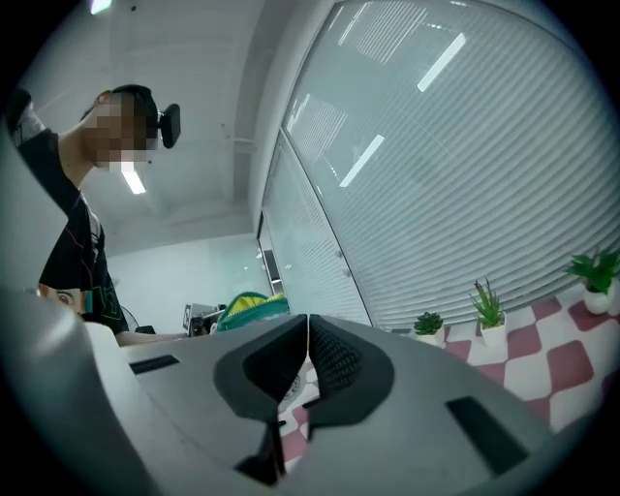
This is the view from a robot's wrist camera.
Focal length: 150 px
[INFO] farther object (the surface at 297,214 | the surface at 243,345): surface at 297,214
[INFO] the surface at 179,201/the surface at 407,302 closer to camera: surface at 407,302
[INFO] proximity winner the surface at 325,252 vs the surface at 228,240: surface at 325,252
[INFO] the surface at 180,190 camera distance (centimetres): 197.2
